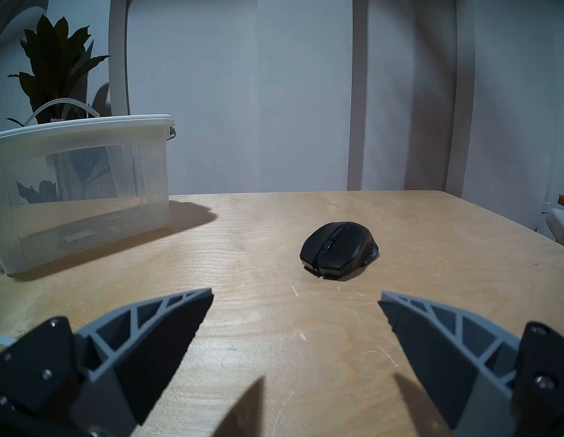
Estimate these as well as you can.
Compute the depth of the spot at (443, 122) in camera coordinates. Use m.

around 1.568 m

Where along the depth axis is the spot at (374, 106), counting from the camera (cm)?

around 152.5 cm

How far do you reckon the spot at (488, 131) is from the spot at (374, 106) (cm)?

around 75.9 cm

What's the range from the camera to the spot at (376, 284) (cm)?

around 23.8 cm

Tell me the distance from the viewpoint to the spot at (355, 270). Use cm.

around 26.5 cm

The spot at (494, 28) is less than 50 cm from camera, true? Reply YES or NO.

NO

